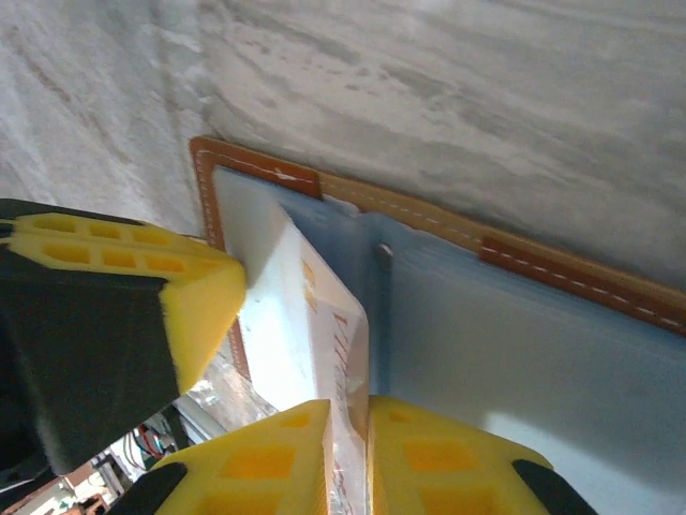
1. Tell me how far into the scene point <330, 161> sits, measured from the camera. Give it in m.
Maybe 0.101 m.
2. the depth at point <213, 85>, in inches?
It's 4.7 in away.
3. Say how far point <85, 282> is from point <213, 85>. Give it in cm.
Around 6.4 cm, point to point.
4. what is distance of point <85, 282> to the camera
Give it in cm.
Roughly 9.3 cm from the viewpoint.
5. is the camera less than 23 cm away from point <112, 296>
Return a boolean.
True
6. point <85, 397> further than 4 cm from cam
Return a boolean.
True
